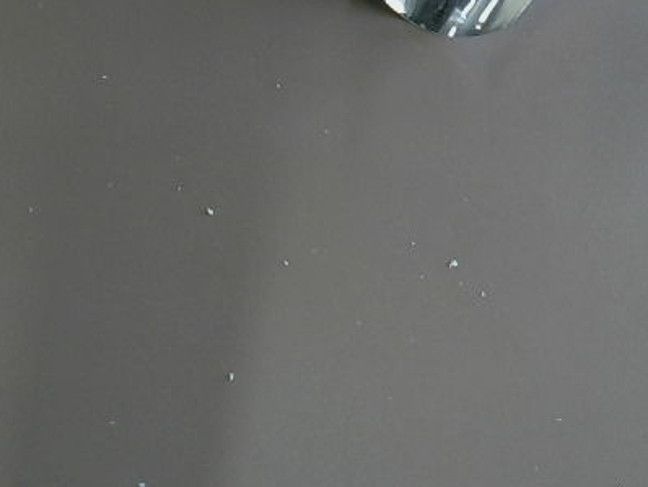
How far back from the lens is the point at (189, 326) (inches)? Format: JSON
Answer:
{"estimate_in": 12.5}
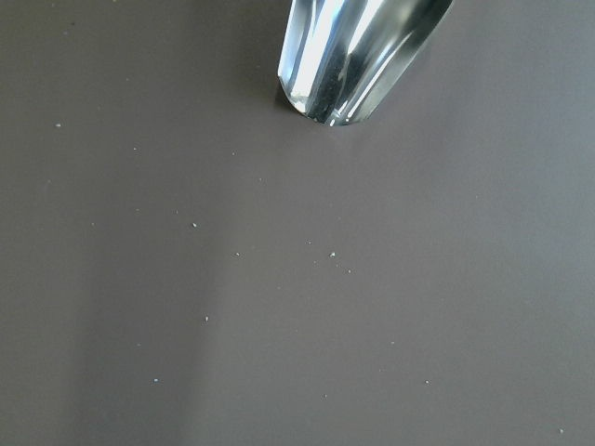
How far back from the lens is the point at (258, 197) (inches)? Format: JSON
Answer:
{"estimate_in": 12.2}
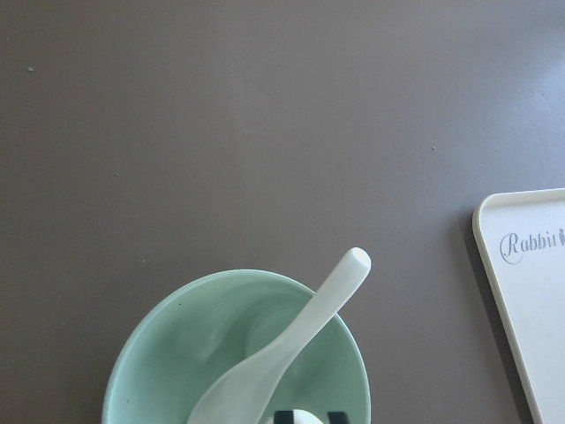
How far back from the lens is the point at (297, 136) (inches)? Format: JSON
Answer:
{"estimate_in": 13.1}
